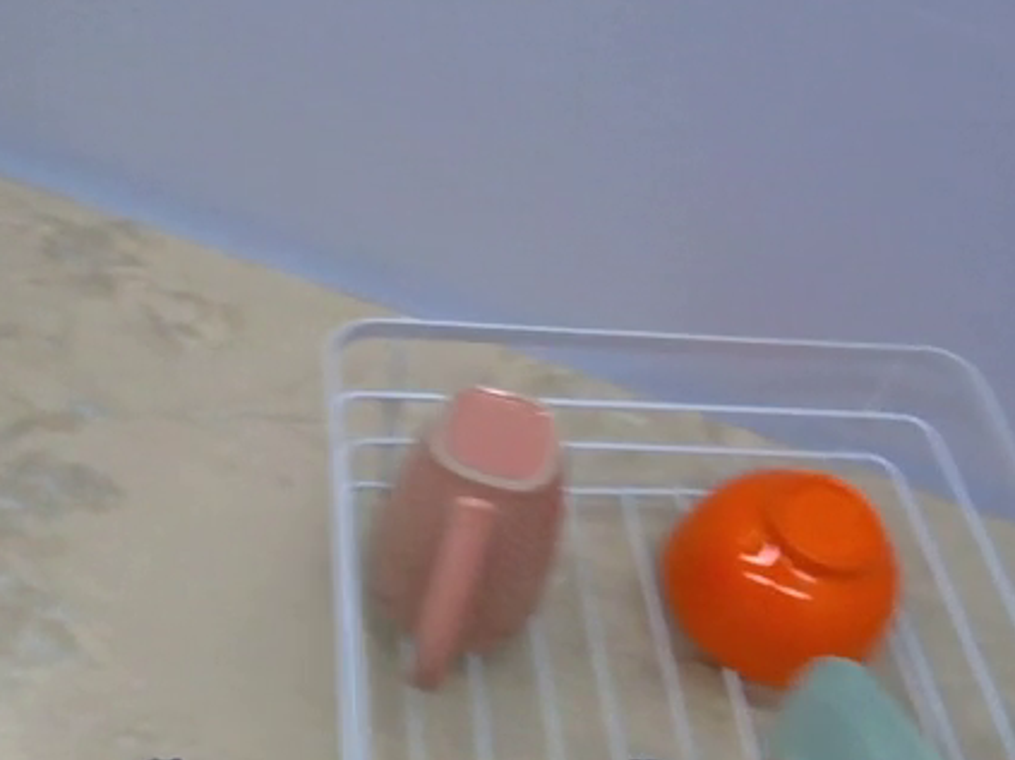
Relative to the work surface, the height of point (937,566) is zero centimetres.
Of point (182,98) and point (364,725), point (364,725) is lower.
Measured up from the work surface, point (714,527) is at seven centimetres.
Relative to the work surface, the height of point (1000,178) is eighteen centimetres.
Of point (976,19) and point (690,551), point (976,19) is higher.
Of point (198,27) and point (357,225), point (357,225) is lower.
